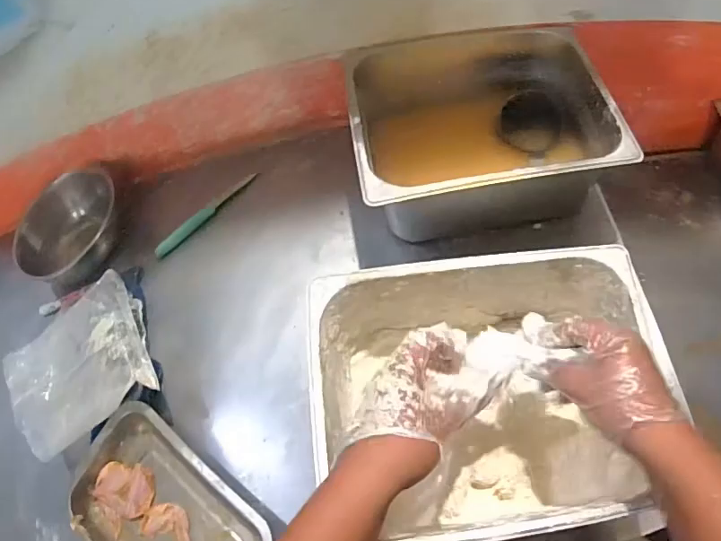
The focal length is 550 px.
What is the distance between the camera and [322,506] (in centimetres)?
36.9

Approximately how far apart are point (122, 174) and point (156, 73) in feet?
0.66

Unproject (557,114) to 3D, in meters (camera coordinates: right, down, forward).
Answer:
(0.262, -0.221, 0.712)

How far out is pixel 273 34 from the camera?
2.269ft

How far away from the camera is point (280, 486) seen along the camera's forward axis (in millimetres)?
603

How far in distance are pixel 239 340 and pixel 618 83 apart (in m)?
0.77

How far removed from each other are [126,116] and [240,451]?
0.51 m

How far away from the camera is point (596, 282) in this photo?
0.53 meters

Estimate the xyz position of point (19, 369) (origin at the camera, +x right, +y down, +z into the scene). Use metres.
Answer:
(-0.517, 0.123, 0.697)

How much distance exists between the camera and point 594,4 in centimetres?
67.8

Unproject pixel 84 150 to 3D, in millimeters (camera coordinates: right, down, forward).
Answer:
(-449, -192, 786)

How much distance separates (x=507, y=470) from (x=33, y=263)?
2.587 ft

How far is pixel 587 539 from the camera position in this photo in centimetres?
52.3

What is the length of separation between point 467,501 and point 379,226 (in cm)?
38.2

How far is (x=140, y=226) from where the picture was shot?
2.805 ft

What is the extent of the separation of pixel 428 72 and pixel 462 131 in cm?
9.9

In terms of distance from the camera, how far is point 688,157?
0.95 m

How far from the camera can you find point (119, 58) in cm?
64.6
